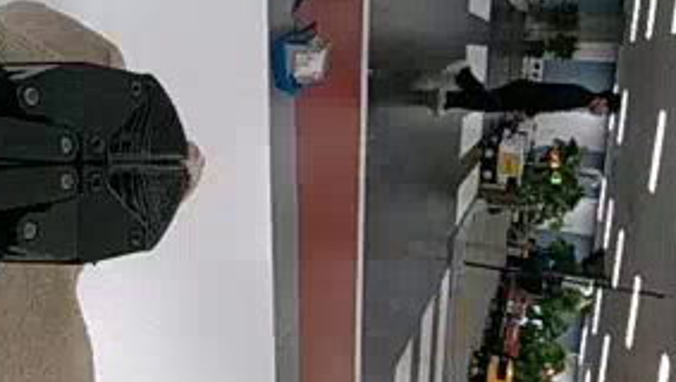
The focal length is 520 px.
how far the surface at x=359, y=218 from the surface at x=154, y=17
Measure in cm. I'd say 299.7 cm.
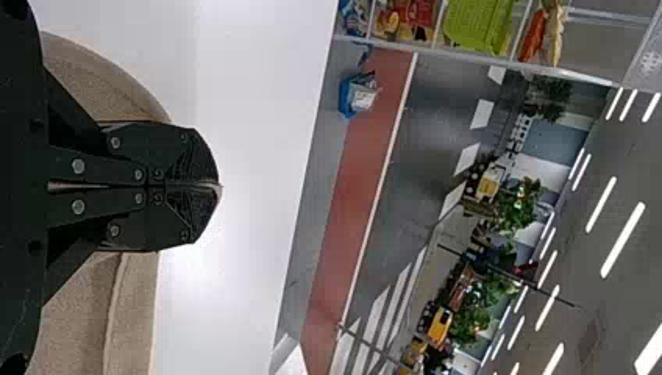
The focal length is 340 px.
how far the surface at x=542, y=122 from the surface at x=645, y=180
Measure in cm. I'd say 734.5 cm.
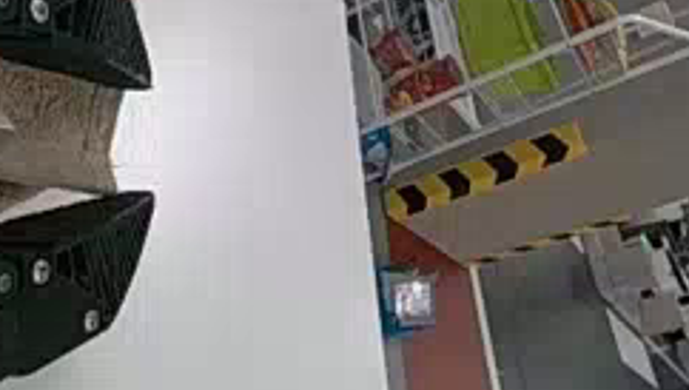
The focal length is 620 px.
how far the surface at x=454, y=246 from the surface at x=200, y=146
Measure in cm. I'd say 253.8 cm.
